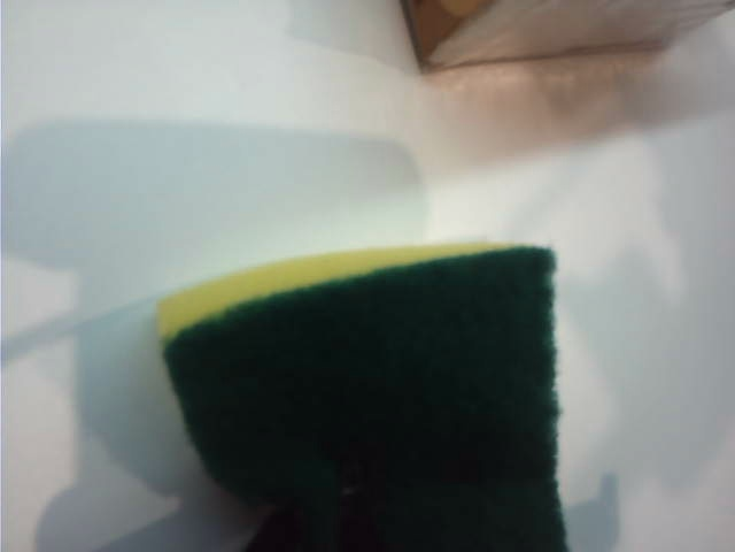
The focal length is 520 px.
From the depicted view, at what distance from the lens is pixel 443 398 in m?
0.087

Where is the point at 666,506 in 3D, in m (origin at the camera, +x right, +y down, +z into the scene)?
(0.082, 0.065, 0.148)

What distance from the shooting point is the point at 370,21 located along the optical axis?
11.9 centimetres

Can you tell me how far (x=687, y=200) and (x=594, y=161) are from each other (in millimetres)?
40

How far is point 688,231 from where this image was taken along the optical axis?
0.530 ft

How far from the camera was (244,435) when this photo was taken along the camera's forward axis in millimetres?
78

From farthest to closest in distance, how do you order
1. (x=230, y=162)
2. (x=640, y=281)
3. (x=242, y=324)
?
1. (x=640, y=281)
2. (x=230, y=162)
3. (x=242, y=324)

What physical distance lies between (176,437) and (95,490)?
15 millimetres

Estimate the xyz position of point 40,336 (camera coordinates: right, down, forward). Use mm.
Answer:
(-56, 10, 87)

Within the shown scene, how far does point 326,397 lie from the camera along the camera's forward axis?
81 millimetres

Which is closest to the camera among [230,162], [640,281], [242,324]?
[242,324]

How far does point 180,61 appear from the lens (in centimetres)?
10.1

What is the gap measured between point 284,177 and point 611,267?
3.72 inches

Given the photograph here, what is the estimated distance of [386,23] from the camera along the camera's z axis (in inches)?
4.75

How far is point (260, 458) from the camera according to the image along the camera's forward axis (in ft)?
0.258

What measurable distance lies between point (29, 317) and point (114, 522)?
0.038 metres

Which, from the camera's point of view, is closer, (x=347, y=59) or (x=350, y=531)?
(x=350, y=531)

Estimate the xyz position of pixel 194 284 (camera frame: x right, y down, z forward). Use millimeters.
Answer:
(-34, 1, 98)

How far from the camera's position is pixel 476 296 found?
0.087 meters

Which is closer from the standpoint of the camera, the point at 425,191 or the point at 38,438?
the point at 38,438

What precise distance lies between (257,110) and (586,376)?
0.345 ft
